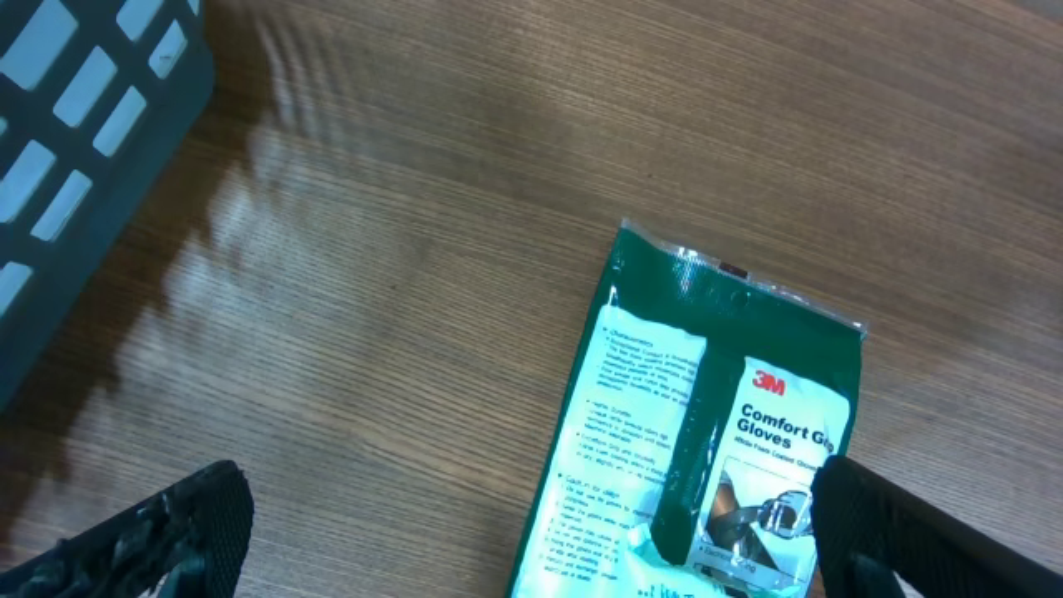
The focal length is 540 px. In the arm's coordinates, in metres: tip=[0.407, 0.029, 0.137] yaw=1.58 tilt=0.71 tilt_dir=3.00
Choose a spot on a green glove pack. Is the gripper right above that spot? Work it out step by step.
Green glove pack: at (710, 406)
Spot straight below the gripper: (488, 456)
Gap right in the image ≈ 0.097 m
Gap up in the image ≈ 0.022 m
Image right, in the arm's axes = (cos(yaw), sin(yaw)) = (cos(1.58), sin(1.58)) = (-0.009, 1.000)
Image up, in the arm's axes = (-sin(yaw), cos(yaw)) = (-1.000, -0.009)
Move = gap right * image right + gap up * image up = 0.097 * (-0.009, 1.000) + 0.022 * (-1.000, -0.009) = (-0.023, 0.097) m
New position = tip + move = (0.407, 0.029) + (-0.023, 0.097) = (0.384, 0.126) m
Length of the move = sqrt((-0.023)^2 + 0.097^2) = 0.100 m
Lined up (within 0.02 m)? 0.100 >= 0.02, so no
